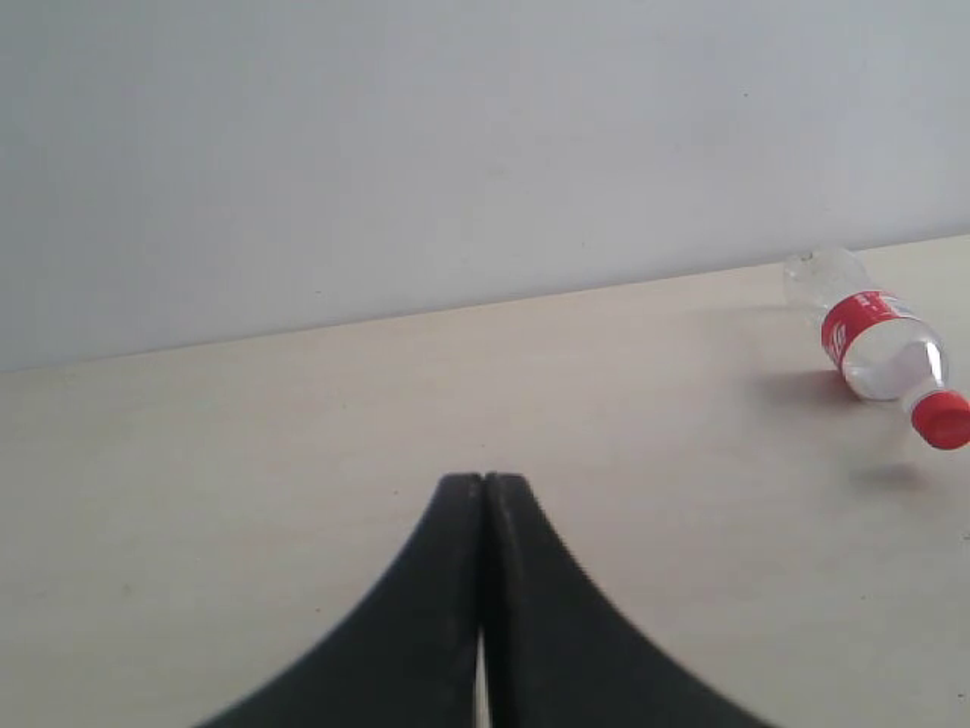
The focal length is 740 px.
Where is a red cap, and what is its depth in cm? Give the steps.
Location: (941, 416)
Endpoints: (940, 392), (940, 448)
Span in pixels = 448 - 392 = 56 px
Physical span ≈ 3.0 cm
Depth = focal length * physical span / span in pixels = 740 * 3.0 / 56 = 39.6 cm
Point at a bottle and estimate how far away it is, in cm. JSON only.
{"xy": [887, 352], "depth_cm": 47.7}
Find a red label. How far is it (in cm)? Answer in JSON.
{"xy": [864, 310], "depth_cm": 50.4}
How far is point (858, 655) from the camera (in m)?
0.334
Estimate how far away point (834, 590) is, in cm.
36.9
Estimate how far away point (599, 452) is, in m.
0.481
